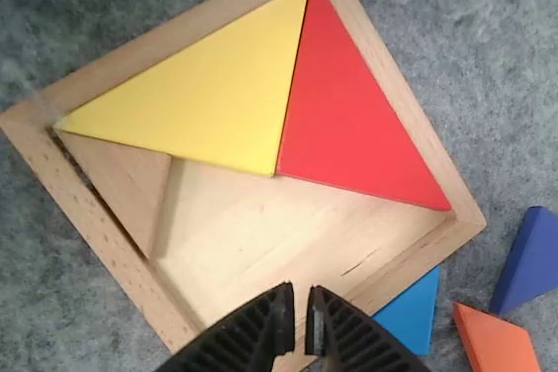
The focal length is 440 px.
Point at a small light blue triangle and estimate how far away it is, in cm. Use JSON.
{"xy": [411, 316], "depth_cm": 16.7}
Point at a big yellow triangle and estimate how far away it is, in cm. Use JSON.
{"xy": [214, 99], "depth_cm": 14.9}
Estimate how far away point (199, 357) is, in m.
0.096
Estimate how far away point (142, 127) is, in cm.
14.4
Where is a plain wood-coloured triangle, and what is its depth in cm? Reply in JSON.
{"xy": [124, 186], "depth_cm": 14.6}
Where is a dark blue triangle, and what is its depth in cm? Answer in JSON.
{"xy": [548, 255], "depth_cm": 18.5}
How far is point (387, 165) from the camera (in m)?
0.165
